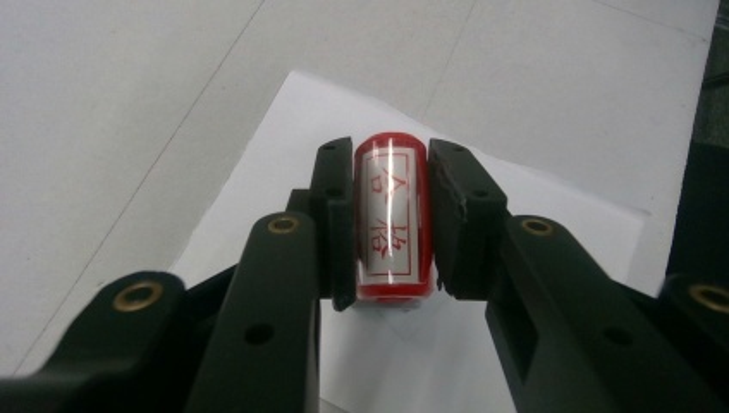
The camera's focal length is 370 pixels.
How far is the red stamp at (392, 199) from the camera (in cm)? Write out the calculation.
Physical span ~ 4.7 cm
Edge pixels: (392, 133), (394, 300)
Span in the image = sqrt((394 - 392)**2 + (300 - 133)**2) = 167 px
Distance from the camera = focal length * physical span / span in the image = 370 * 4.7 / 167 = 10.4 cm
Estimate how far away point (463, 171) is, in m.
0.095
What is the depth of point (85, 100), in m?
0.158
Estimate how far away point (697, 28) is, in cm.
17.7
